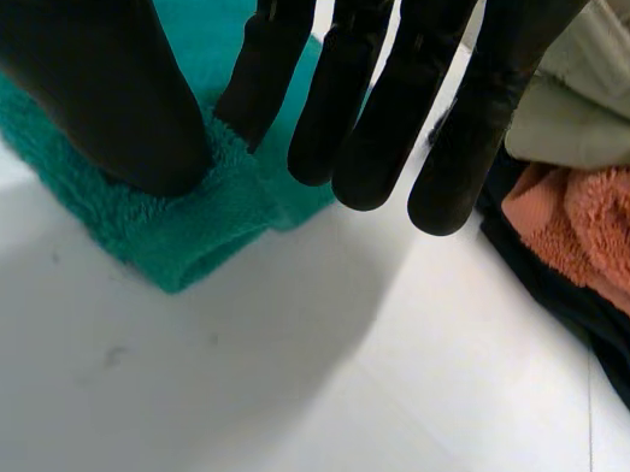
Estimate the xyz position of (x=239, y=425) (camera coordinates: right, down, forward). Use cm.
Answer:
(-1.8, 4.4, 11.0)

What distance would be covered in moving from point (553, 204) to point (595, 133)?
1.37 inches

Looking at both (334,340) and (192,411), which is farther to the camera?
(334,340)

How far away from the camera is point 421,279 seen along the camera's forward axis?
191 millimetres

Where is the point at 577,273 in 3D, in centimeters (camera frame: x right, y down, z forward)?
(10.6, 1.5, 19.5)

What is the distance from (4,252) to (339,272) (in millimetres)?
100

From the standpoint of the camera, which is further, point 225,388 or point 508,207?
point 508,207

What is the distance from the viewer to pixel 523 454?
0.524ft

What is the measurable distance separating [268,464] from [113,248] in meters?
0.064

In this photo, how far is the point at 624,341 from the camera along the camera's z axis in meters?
0.212

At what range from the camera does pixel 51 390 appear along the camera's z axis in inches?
3.63

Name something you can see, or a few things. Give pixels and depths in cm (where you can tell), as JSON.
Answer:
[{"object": "green towel", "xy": [172, 232]}, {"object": "orange towel", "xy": [612, 237], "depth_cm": 18.0}]

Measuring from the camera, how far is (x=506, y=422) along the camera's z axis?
0.165 metres

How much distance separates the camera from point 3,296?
98 millimetres

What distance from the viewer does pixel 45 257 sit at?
10.8 cm

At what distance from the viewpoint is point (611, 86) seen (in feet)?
0.524

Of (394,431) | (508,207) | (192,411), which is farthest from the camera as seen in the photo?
(508,207)

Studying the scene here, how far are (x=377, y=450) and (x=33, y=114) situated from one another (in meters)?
0.127
